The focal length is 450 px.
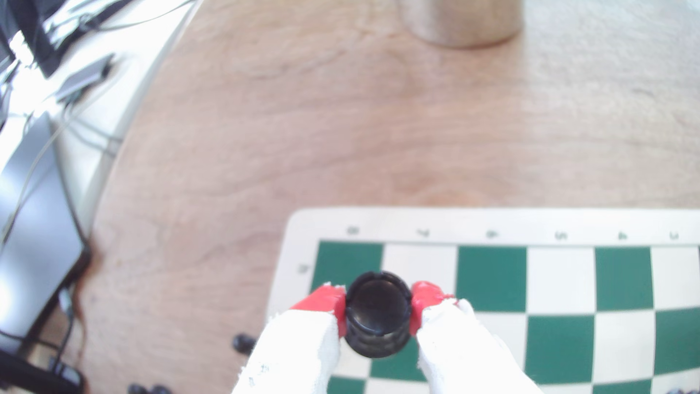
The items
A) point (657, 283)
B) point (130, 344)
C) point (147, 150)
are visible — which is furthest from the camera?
point (147, 150)

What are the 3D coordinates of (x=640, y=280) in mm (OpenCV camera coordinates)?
(144, 39, 192)

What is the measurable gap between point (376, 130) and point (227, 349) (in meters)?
0.16

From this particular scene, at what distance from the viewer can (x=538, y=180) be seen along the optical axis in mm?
236

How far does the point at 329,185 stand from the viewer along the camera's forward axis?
0.27m

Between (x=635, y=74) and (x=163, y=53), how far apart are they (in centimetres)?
44.6

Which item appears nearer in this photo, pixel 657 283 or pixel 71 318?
pixel 657 283

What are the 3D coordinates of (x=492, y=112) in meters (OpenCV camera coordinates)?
(0.077, -0.058, 0.265)

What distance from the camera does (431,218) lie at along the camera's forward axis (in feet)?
0.79

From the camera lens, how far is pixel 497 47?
0.961ft

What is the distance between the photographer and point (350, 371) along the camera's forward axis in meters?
0.21

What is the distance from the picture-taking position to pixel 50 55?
0.49 meters

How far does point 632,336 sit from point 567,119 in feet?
0.46

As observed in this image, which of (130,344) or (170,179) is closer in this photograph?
(130,344)

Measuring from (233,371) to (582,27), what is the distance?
0.34 meters

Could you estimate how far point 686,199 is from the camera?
205mm

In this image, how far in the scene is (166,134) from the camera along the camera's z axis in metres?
0.33

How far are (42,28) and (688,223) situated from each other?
0.81 meters

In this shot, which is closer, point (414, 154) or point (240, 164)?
point (414, 154)

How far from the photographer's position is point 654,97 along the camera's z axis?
0.797ft

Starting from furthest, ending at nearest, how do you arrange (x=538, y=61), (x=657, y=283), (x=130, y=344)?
(x=538, y=61), (x=130, y=344), (x=657, y=283)

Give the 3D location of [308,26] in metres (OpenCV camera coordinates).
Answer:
(-0.050, -0.152, 0.352)

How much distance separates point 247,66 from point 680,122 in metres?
0.34
